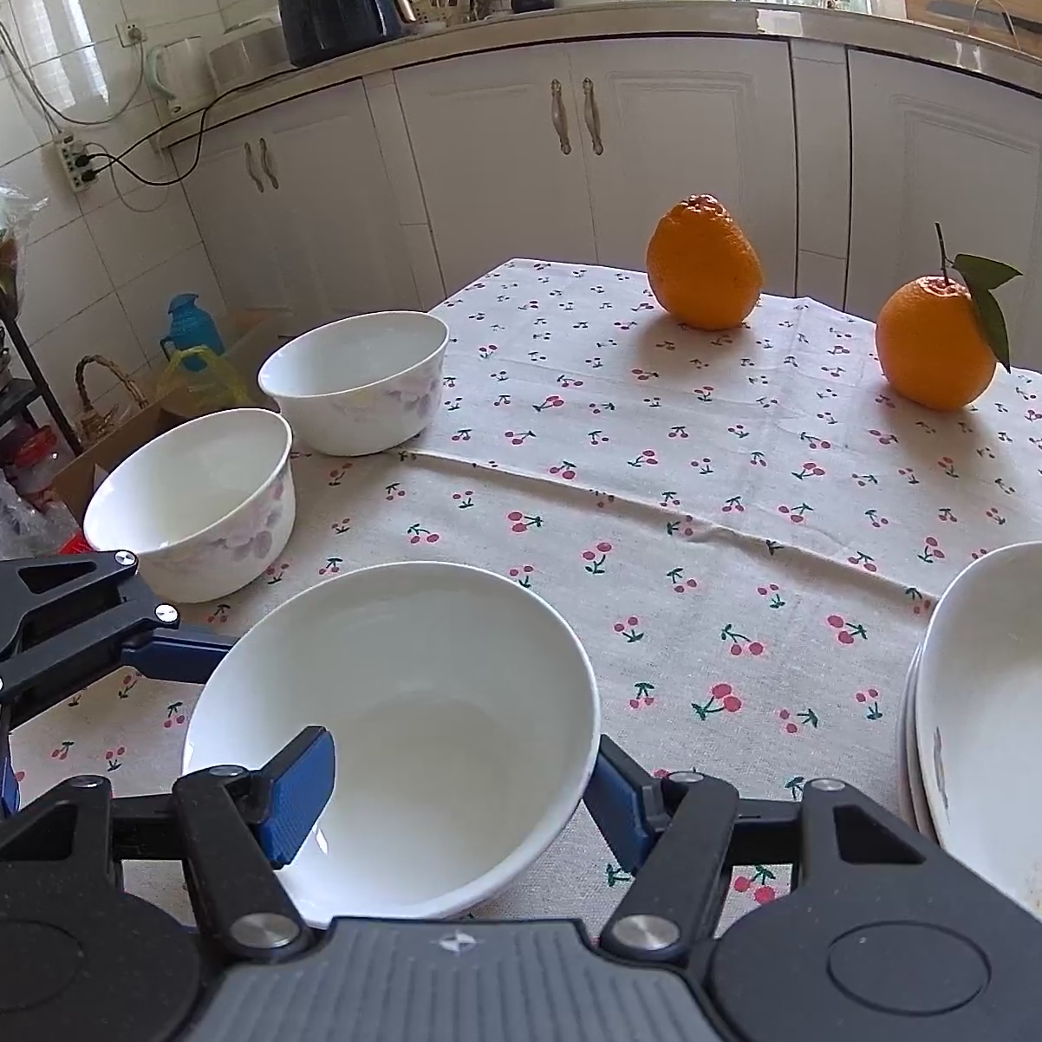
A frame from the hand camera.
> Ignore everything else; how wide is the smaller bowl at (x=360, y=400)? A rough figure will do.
approximately 9 centimeters
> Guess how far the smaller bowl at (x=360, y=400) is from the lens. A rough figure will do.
approximately 31 centimeters
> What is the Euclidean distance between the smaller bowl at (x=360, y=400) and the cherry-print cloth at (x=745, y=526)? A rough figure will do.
approximately 19 centimeters
